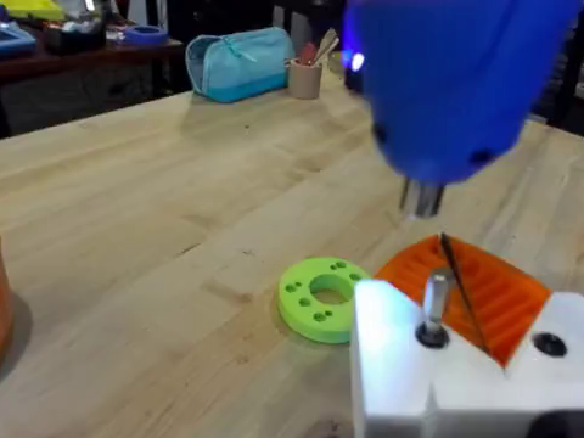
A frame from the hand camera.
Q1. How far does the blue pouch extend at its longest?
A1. 185 millimeters

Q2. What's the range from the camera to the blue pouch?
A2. 728 millimeters

